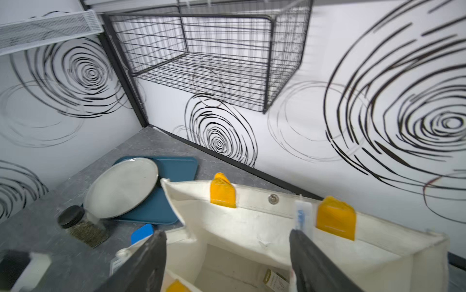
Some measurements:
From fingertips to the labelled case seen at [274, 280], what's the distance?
The fingertips are 282 millimeters from the labelled case seen at [274, 280].
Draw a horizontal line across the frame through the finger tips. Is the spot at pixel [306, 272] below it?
Yes.
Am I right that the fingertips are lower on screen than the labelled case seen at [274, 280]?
No.
